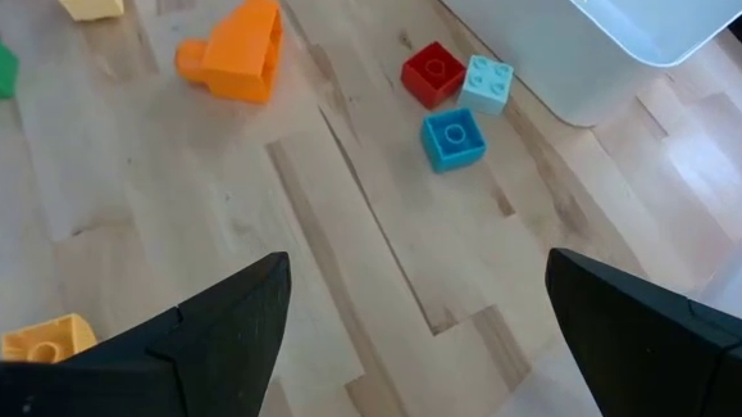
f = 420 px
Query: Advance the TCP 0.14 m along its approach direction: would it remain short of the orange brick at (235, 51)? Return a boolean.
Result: true
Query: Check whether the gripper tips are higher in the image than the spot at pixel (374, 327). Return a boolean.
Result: true
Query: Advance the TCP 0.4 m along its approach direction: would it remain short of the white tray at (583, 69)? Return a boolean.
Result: false
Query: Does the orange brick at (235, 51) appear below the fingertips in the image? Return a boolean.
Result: false
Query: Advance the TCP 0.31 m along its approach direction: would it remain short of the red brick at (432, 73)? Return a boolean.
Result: false
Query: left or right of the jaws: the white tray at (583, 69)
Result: right
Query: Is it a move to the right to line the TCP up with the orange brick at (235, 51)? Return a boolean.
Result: false
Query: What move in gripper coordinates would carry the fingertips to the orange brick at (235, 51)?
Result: left: 10.7 cm, up: 5.3 cm and forward: 18.1 cm
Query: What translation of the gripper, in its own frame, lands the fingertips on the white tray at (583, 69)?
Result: right: 11.1 cm, up: 4.2 cm and forward: 17.8 cm
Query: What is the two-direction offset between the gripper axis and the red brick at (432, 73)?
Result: right: 1.9 cm and up: 3.8 cm
